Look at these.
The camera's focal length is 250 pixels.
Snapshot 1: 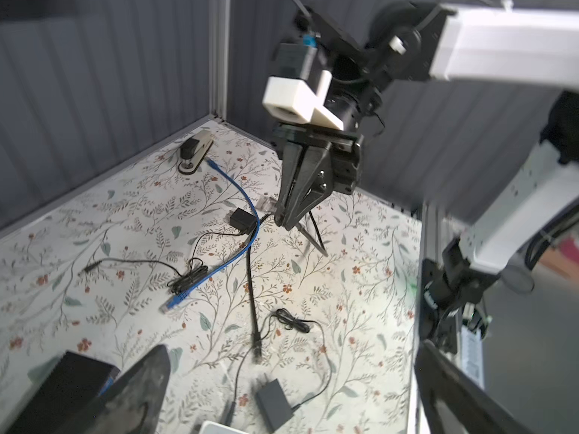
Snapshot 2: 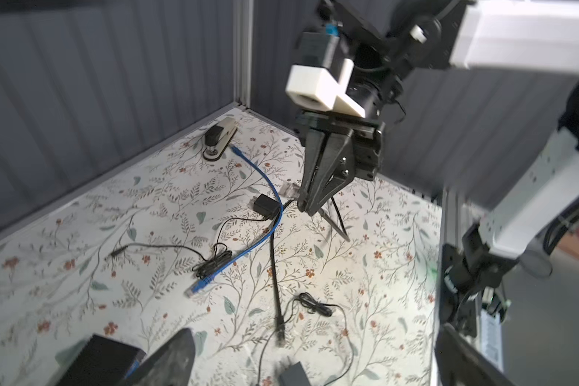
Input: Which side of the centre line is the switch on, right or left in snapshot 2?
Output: Left.
